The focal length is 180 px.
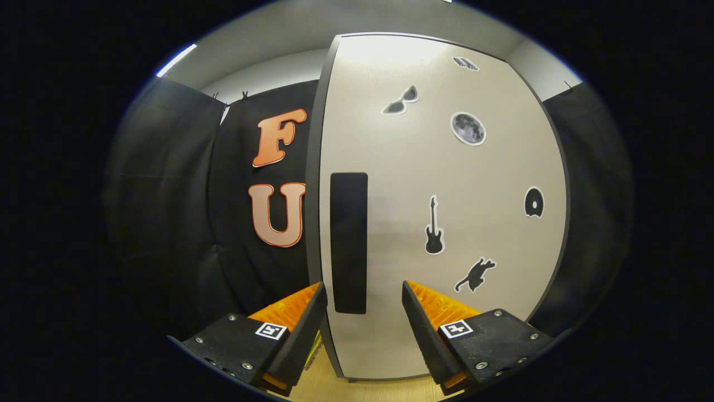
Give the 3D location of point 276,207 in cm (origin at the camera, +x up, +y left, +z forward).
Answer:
(0.5, 36.4, 72.2)

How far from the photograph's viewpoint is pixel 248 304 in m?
0.707

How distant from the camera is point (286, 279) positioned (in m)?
0.737

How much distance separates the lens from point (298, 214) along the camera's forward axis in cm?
71.6

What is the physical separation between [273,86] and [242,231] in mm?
936

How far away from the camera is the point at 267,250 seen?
2.420 ft

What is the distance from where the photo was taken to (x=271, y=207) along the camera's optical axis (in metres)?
0.723

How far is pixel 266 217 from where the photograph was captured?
72.7cm

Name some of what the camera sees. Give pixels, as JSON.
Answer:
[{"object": "shoe cabinet door", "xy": [440, 185]}, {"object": "tall black handle strip", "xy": [348, 242]}, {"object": "light bar", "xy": [175, 60]}]

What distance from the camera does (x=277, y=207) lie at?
0.722 metres

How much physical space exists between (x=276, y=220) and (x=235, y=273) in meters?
0.425

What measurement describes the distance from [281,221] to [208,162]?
1.852ft

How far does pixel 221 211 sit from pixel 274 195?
330 millimetres

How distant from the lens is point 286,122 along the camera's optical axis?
704mm

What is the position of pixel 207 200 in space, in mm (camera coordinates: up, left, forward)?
(46, 758, 660)
